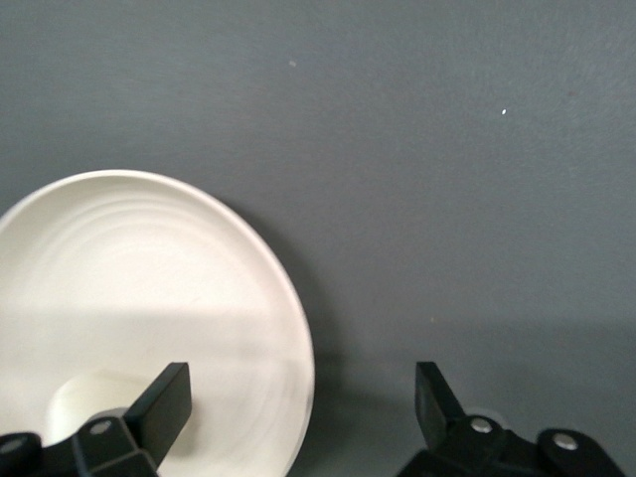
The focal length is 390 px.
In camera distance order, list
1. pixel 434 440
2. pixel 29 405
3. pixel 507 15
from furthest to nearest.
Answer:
pixel 29 405
pixel 507 15
pixel 434 440

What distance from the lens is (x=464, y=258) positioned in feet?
0.641

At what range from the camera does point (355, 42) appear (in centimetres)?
19.5

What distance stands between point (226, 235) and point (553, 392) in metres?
0.185

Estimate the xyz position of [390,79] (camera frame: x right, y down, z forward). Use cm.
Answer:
(3.5, -8.2, 19.4)

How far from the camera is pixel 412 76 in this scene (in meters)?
0.192

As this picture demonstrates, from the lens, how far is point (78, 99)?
21.5cm

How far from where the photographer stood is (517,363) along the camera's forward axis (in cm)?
19.5

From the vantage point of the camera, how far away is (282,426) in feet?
0.631

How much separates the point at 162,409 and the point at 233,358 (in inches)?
2.98

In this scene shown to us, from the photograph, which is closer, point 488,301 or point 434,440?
point 434,440

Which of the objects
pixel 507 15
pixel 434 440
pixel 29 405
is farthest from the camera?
pixel 29 405

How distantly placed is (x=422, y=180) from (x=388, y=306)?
0.068 m

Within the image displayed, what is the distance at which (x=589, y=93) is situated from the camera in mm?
183

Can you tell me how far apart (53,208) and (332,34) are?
174 millimetres

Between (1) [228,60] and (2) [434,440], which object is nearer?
(2) [434,440]

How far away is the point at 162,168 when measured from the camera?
212 millimetres

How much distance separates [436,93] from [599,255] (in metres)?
0.113

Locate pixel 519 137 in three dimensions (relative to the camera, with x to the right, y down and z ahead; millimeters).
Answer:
(98, -51, 188)

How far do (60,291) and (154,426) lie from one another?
136mm

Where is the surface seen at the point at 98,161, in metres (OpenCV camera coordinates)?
(-0.126, -0.045, 0.217)

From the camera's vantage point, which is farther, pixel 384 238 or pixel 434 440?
pixel 384 238

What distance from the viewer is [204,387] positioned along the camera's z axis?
20.6 cm
